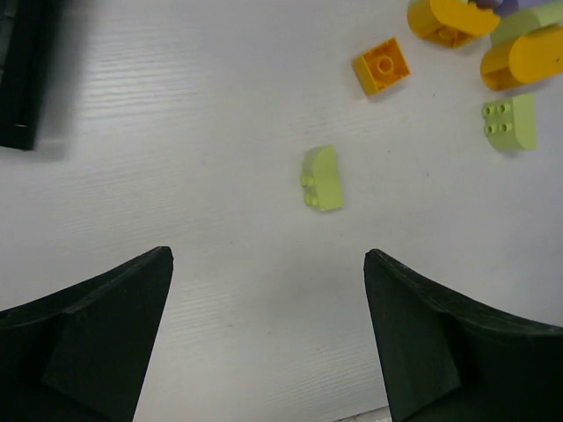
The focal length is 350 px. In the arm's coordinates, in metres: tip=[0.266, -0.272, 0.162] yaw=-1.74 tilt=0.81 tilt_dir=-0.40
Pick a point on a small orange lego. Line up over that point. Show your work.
Small orange lego: pixel (382, 66)
Where the gripper would land: (232, 219)
Error right in the image ≈ 0.121 m
Error up in the image ≈ 0.125 m
Image right, in the arm's axes = (cos(yaw), sin(yaw)) = (cos(-1.74), sin(-1.74)) = (-0.168, -0.986)
Image up, in the arm's axes = (-sin(yaw), cos(yaw)) = (0.986, -0.168)
Move = error right × image right + error up × image up = 0.121 × (-0.168, -0.986) + 0.125 × (0.986, -0.168) = (0.103, -0.140) m
Goal = tip + move = (0.266, -0.272) + (0.103, -0.140) = (0.369, -0.412) m
Distance to move = √(0.103² + (-0.140)²) = 0.174 m
Lined up before the move (within 0.02 m)? 0.174 ≥ 0.02, so no
